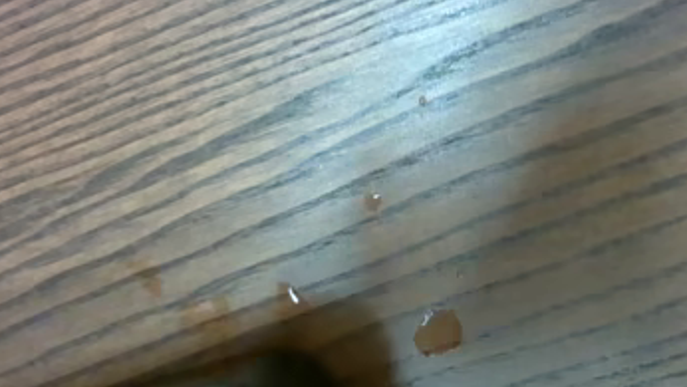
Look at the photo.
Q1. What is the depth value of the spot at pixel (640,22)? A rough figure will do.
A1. It's about 157 millimeters away.

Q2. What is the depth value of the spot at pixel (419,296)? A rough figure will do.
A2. It's about 181 millimeters away.

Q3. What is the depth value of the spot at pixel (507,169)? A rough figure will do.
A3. It's about 170 millimeters away.

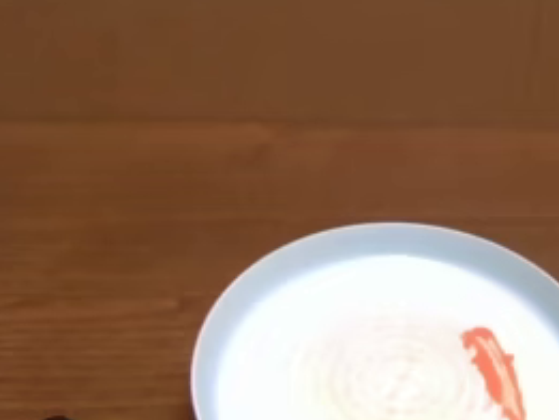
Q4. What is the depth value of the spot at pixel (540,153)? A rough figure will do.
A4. It's about 546 millimeters away.

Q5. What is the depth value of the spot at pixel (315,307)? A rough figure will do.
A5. It's about 350 millimeters away.

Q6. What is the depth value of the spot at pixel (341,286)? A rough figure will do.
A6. It's about 361 millimeters away.

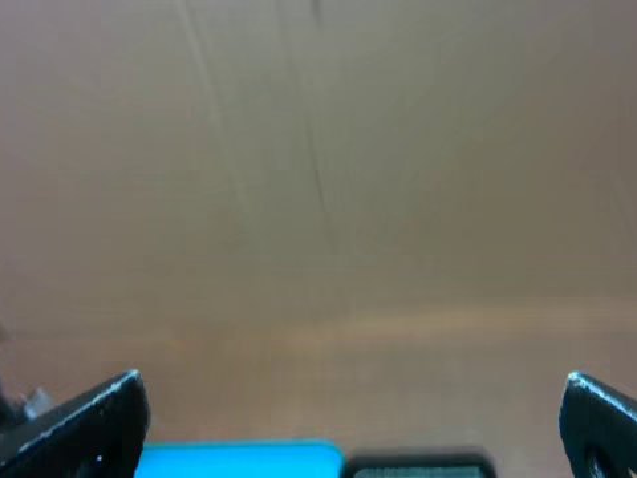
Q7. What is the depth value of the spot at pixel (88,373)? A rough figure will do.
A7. It's about 895 millimeters away.

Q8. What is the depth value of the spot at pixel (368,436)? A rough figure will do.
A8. It's about 612 millimeters away.

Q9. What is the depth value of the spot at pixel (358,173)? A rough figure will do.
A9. It's about 681 millimeters away.

